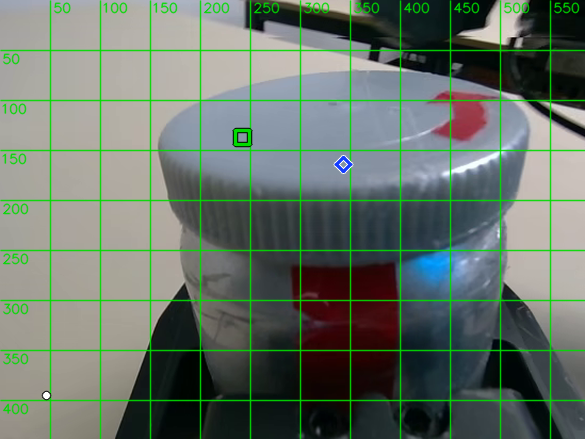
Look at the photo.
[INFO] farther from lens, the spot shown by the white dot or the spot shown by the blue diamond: The spot shown by the white dot.
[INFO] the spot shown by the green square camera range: 66 millimetres.
